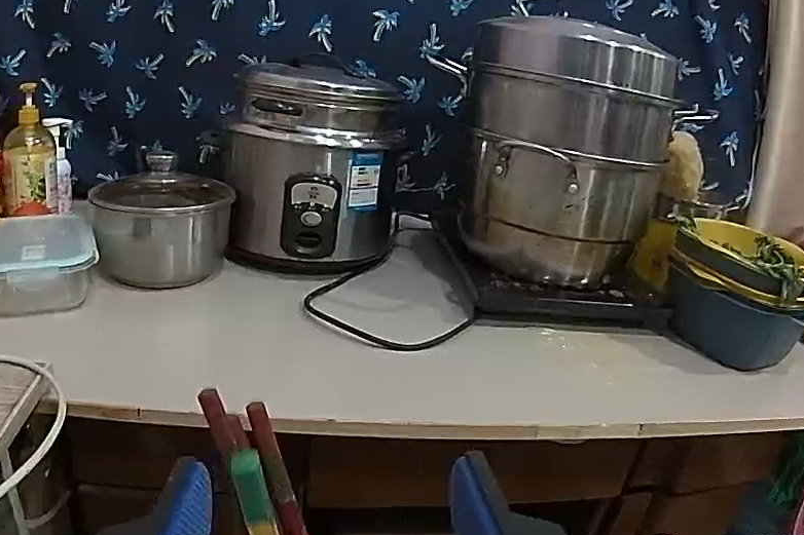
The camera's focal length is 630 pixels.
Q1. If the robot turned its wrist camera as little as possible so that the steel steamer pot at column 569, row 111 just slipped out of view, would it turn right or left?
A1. left

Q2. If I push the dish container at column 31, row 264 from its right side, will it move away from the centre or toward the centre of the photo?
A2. away from the centre

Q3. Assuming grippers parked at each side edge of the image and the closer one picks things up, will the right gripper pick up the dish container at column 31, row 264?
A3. no

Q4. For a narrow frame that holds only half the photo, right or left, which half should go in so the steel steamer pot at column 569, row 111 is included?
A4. right

